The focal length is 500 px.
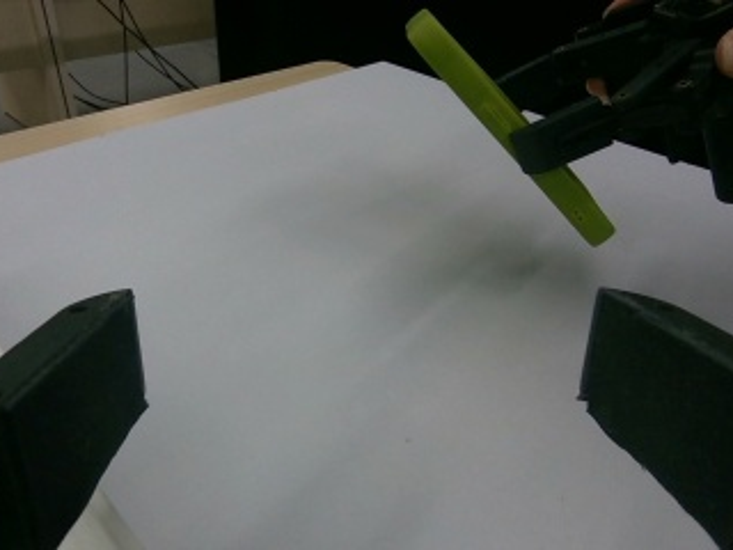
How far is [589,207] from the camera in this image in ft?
0.854

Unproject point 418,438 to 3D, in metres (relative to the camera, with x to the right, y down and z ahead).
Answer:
(0.023, 0.074, 0.227)

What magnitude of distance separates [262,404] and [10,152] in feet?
1.204

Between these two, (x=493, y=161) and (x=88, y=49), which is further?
(x=88, y=49)

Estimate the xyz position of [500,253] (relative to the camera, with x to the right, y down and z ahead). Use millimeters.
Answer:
(95, -16, 368)

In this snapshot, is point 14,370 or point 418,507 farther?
point 418,507

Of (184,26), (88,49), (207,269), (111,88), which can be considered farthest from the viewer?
(111,88)

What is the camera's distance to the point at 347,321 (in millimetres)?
281

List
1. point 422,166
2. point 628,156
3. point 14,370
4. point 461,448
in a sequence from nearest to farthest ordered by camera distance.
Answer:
point 14,370 → point 461,448 → point 422,166 → point 628,156

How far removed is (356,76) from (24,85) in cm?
159.0

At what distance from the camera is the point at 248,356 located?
249 millimetres

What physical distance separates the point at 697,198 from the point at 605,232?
0.931 ft

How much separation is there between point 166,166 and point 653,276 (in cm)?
37.7

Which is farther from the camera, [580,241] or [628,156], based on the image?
[628,156]

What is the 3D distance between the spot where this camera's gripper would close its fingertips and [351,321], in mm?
169

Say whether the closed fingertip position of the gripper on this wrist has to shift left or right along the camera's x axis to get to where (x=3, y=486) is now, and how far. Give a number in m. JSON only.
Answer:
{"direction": "left", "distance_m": 0.044}

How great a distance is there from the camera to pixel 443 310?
304 mm

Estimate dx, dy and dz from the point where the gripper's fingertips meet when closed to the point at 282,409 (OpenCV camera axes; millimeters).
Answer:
(-38, 54, 112)

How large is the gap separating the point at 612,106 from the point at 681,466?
0.191m

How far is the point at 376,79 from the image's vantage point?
62.3 centimetres

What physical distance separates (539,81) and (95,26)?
1.662 m

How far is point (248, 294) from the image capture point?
0.286 meters

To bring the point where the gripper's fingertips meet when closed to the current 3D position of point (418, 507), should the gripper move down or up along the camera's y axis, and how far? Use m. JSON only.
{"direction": "down", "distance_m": 0.085}

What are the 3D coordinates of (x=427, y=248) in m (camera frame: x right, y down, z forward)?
(0.042, -0.019, 0.357)

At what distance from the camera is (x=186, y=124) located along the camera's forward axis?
0.458 meters

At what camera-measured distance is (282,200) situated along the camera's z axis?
1.247 ft

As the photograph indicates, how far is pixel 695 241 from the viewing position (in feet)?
1.360
